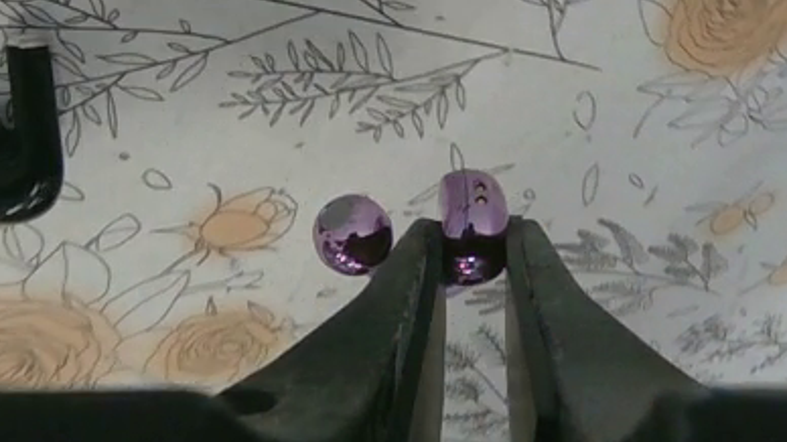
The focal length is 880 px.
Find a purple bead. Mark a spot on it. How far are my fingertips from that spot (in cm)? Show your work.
Where the fingertips would meet: at (474, 239), depth ≈ 14.9 cm
Purple bead: at (353, 228), depth ≈ 13.7 cm
Ahead = object depth − fingertip depth = 13.7 − 14.9 = -1.2 cm
Right of the fingertips ≈ -1.9 cm
Down from the fingertips ≈ -0.3 cm
Straight-line distance = √(ahead² + right² + down²) = √((-1.2)² + (-1.9)² + (-0.3)²) = 2.3 cm
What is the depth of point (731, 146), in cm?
22.3
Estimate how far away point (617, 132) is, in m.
0.203
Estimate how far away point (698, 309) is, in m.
0.271
